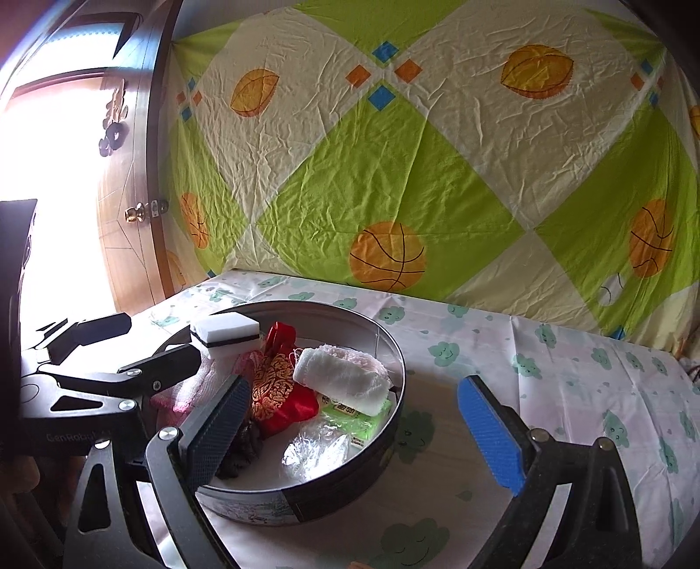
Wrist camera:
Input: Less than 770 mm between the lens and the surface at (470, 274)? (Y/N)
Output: Y
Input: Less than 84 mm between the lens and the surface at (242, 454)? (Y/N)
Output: N
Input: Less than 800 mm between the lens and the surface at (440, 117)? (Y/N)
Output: Y
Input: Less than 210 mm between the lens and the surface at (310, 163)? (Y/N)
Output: N
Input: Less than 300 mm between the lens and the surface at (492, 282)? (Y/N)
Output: N
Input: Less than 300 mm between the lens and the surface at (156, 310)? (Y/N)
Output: N
